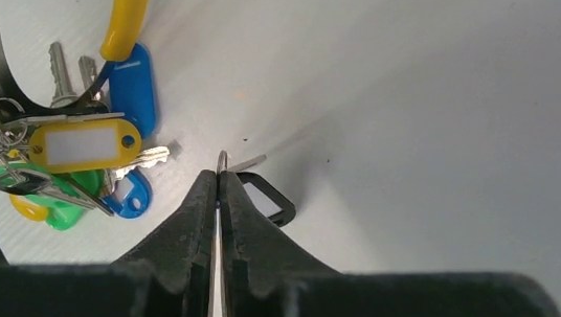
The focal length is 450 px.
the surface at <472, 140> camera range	0.18 metres
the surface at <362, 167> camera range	0.19 metres
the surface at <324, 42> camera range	0.19 metres
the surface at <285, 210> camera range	0.20 metres
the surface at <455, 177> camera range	0.18 metres
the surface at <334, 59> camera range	0.19 metres
